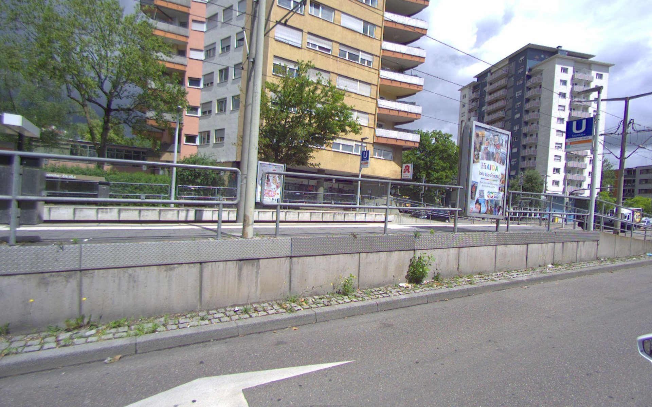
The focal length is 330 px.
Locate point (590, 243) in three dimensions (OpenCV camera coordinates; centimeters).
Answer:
(753, 104, 961)

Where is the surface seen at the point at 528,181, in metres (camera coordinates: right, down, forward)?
(36.60, -4.32, 61.08)

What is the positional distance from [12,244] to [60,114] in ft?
103

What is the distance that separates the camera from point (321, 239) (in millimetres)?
4948

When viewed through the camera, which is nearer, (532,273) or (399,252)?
(399,252)

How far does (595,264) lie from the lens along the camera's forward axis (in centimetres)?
853

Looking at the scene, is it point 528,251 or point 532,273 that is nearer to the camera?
point 532,273

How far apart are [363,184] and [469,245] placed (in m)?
27.5

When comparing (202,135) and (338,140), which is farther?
(202,135)

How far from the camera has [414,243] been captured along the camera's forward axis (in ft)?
19.5

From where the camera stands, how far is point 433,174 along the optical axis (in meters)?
39.6

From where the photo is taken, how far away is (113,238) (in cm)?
374

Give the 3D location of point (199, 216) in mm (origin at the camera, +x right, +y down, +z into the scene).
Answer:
(-4774, 370, 12411)

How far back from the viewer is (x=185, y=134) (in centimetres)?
3782

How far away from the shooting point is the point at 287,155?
84.3ft

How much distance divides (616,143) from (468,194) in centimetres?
2522

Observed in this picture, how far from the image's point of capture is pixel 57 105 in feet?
90.5

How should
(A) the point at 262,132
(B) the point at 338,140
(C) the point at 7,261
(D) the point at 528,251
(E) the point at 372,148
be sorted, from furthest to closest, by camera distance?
(E) the point at 372,148
(B) the point at 338,140
(A) the point at 262,132
(D) the point at 528,251
(C) the point at 7,261

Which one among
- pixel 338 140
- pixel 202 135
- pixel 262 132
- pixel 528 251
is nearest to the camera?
pixel 528 251

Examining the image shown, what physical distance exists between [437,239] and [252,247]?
3547mm

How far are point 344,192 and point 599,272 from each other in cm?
2940

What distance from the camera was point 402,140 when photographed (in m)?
33.5

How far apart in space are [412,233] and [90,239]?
15.4ft
